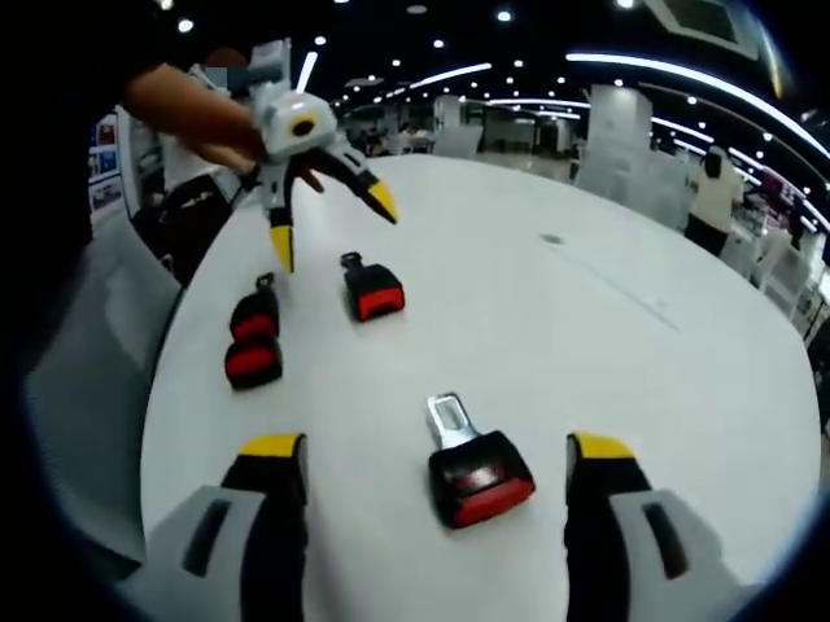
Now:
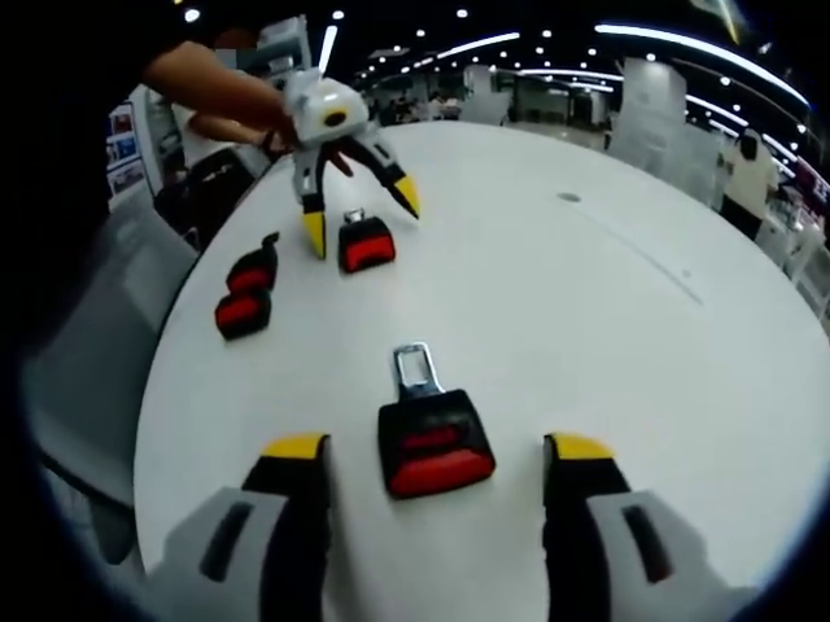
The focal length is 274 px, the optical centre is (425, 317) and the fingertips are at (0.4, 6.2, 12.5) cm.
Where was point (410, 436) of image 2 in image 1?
[460, 475]
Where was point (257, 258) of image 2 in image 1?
[257, 302]
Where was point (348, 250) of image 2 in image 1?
[359, 300]
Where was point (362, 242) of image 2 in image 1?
[372, 293]
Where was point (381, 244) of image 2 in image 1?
[391, 294]
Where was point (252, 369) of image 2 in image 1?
[271, 419]
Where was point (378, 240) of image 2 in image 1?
[388, 291]
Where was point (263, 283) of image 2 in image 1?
[270, 330]
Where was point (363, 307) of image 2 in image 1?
[381, 356]
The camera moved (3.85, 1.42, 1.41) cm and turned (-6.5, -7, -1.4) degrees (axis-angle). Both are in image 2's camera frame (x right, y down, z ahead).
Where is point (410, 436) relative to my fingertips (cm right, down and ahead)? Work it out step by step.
Match in image 1: (460, 475)
Lens distortion: too large to triangulate
Estimated depth ≈ 10.9 cm
Right of the camera ≈ -0.6 cm
Down from the camera ≈ 5.1 cm
Offset = (right, down, depth) - fingertips = (-0.6, 5.1, 10.9) - (0.4, 6.2, 12.5) = (-1.0, -1.1, -1.6) cm
Would the fingertips close on that exact spot? maybe
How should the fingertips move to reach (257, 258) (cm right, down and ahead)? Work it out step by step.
Match in image 1: (257, 302)
Lens distortion: too large to triangulate
Estimated depth ≈ 24.5 cm
Right of the camera ≈ -17.7 cm
Down from the camera ≈ -6.3 cm
Offset = (right, down, depth) - fingertips = (-17.7, -6.3, 24.5) - (0.4, 6.2, 12.5) = (-18.1, -12.5, 12.0) cm
Would the fingertips close on that exact spot? no
